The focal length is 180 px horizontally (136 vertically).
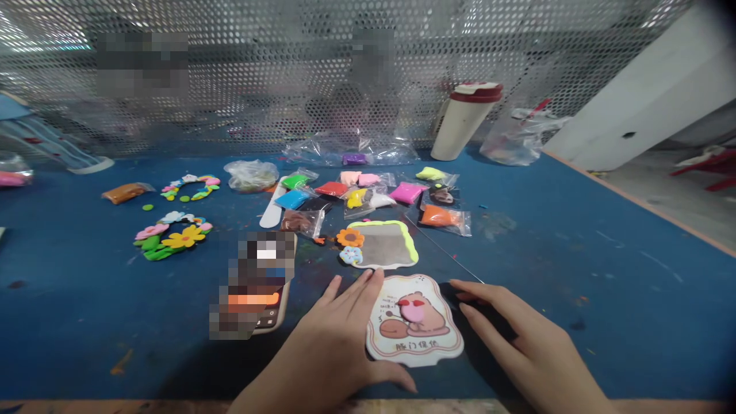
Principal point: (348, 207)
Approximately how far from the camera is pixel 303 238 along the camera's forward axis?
297 mm

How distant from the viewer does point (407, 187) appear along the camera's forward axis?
37.3 cm

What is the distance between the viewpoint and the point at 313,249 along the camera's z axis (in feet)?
0.93

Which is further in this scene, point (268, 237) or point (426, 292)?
point (268, 237)

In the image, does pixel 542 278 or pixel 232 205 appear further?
pixel 232 205

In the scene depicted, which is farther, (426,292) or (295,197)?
(295,197)

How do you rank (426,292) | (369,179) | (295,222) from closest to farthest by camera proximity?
(426,292), (295,222), (369,179)

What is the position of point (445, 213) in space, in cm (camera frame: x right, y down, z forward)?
(16.2, 1.4, 30.6)

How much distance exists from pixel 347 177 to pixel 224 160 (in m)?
0.39

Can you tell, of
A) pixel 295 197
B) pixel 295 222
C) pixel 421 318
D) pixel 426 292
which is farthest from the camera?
pixel 295 197

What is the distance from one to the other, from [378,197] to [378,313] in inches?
9.07

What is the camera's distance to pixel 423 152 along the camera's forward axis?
0.50 meters

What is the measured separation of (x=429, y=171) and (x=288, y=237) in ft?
1.13

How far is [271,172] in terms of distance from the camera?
1.354 ft

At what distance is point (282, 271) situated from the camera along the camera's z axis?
24.7cm

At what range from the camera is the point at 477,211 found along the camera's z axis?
336 mm

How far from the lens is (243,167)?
1.282 ft

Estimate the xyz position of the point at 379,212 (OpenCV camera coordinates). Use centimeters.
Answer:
(5.7, 1.3, 34.2)

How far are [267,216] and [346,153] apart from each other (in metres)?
0.29

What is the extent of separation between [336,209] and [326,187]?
0.217ft

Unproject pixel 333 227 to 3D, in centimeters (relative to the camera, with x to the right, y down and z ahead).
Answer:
(-2.7, 4.7, 31.7)

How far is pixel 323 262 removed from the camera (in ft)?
0.87

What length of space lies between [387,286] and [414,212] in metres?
0.17
